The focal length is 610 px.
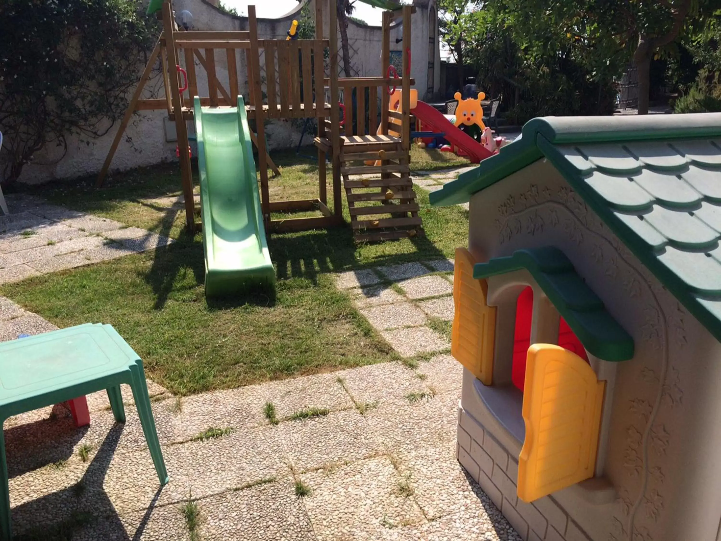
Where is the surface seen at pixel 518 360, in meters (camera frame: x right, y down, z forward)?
(0.77, 0.43, 2.94)

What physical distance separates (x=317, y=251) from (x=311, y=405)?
299 centimetres

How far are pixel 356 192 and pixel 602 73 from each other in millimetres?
3694

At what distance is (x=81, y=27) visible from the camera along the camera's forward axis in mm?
10188

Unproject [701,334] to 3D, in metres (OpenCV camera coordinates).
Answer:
(0.88, 0.17, 1.57)

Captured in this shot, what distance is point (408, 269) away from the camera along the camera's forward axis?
579 centimetres

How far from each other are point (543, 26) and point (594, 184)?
255 inches

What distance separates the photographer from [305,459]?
9.83 feet

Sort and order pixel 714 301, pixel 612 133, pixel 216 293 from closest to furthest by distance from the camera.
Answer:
pixel 714 301 → pixel 612 133 → pixel 216 293

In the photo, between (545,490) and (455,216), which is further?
(455,216)

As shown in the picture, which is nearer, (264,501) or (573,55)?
(264,501)

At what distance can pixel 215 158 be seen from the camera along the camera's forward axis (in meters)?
6.62

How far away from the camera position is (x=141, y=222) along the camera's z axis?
24.9 ft

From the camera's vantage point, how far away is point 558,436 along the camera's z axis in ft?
6.37

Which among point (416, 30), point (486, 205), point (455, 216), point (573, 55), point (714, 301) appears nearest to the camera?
point (714, 301)

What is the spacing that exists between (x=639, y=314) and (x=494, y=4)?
6978mm

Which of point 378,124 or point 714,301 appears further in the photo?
point 378,124

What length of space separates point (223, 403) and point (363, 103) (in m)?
5.09

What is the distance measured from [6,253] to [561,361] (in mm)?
6349

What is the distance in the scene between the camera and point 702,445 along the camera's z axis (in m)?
1.64

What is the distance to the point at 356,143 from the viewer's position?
23.0ft

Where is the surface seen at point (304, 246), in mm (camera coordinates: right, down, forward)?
(-597, -261, 6484)

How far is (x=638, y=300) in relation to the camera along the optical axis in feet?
5.78
